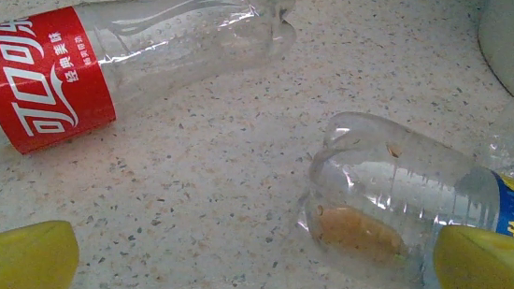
[request] To move the blue-label bottle seen at (389,194) away from the middle of the image, do I slide it right or left?
Options: right | left
[reply] right
[request] Would rotating the camera to the right push the blue-label bottle seen at (389,194) further from the centre of view?
Options: no | yes
[reply] no
